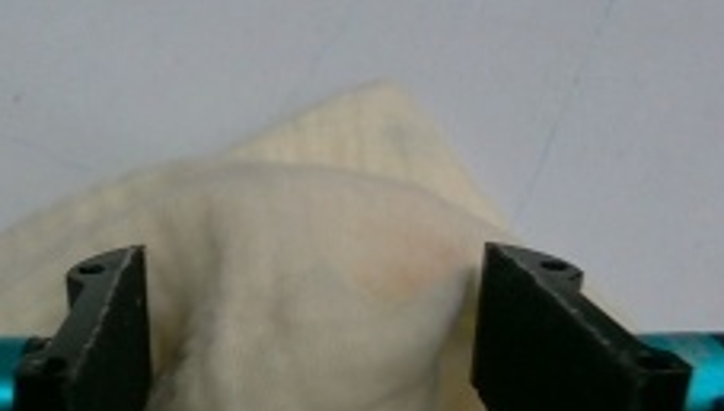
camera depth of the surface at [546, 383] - 89 mm
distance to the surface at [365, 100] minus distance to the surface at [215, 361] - 106 mm
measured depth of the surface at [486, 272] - 113 mm
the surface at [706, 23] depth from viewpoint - 240 mm
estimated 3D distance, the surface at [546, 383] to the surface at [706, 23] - 188 mm
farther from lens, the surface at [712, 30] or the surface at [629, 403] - the surface at [712, 30]
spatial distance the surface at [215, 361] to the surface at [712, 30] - 201 mm
